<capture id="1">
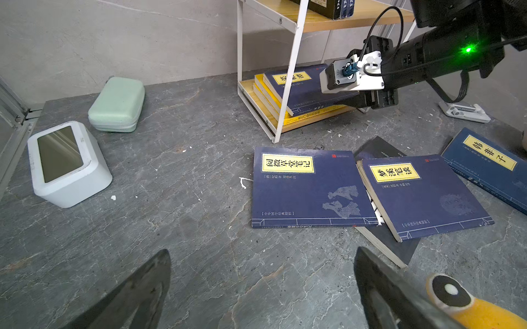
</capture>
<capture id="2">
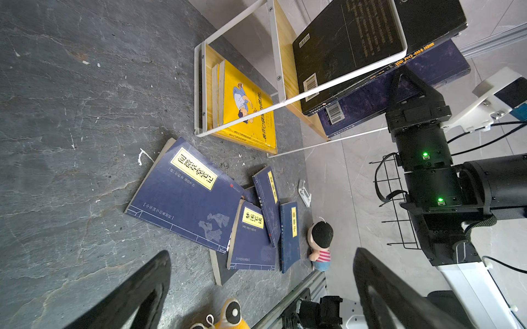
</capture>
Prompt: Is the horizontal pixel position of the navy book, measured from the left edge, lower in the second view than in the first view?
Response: yes

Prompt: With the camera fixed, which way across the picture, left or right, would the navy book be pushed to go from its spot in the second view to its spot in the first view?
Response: right

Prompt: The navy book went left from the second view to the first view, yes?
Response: no

